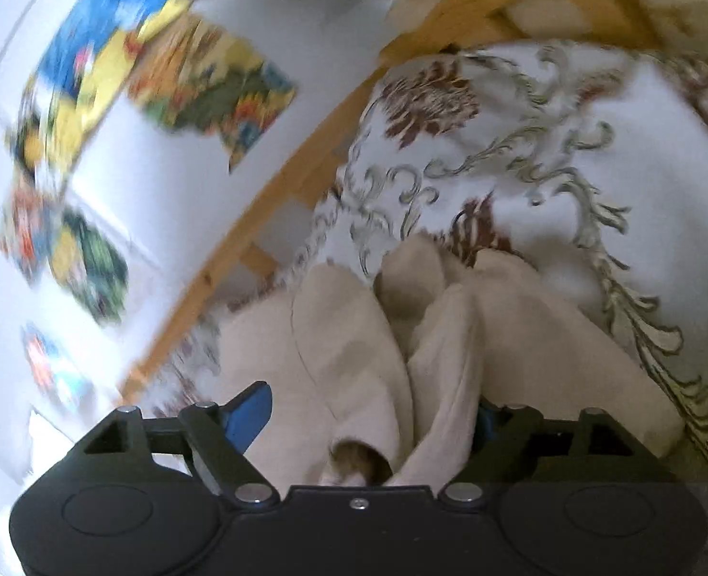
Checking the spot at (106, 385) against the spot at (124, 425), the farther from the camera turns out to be the spot at (106, 385).
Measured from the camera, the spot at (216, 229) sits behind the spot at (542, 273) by 0.600 m.
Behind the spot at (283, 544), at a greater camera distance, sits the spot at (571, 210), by 0.098 m.
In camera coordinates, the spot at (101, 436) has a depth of 0.066 m.
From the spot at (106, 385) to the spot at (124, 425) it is 1.180 m.
